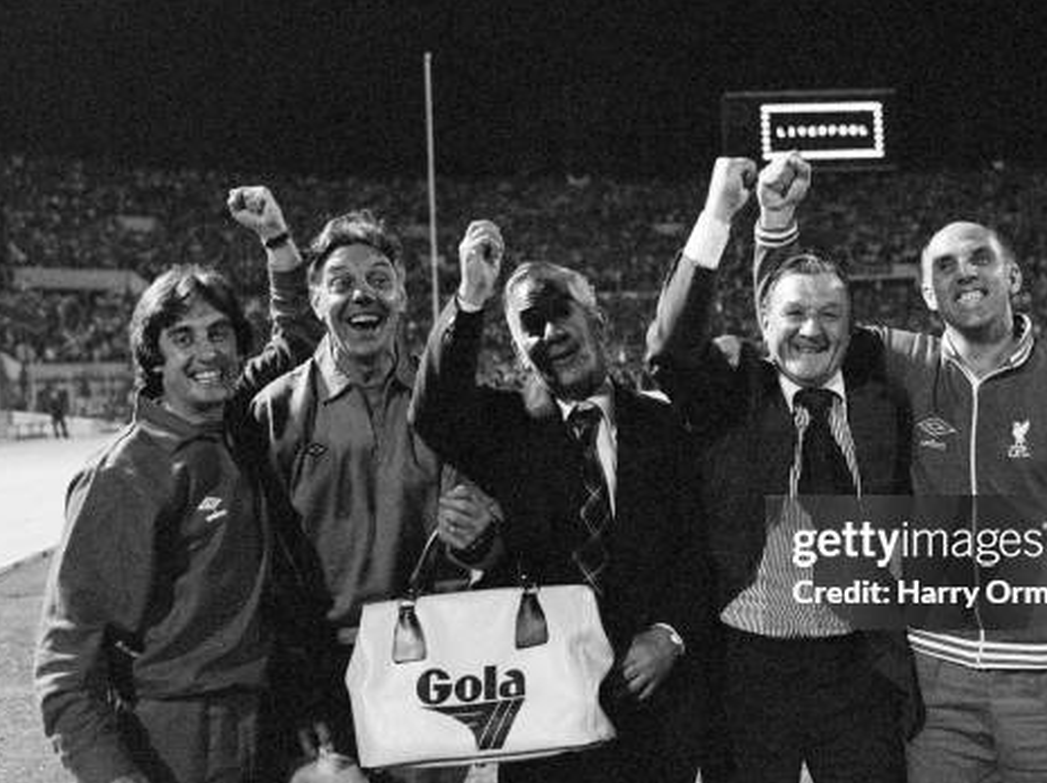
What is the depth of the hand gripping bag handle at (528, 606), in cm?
255.3
